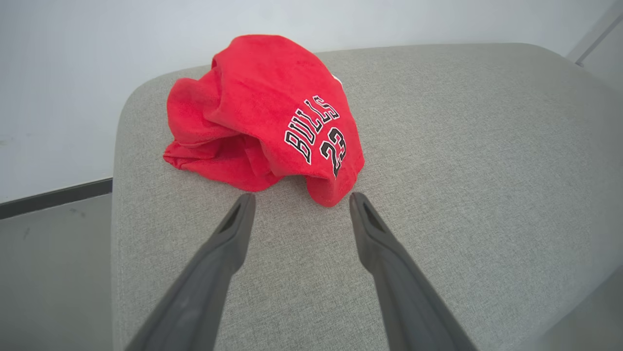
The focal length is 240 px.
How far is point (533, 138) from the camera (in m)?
0.312
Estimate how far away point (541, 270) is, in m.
0.207
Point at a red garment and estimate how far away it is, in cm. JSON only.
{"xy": [262, 121], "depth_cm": 14.5}
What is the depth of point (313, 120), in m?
0.156
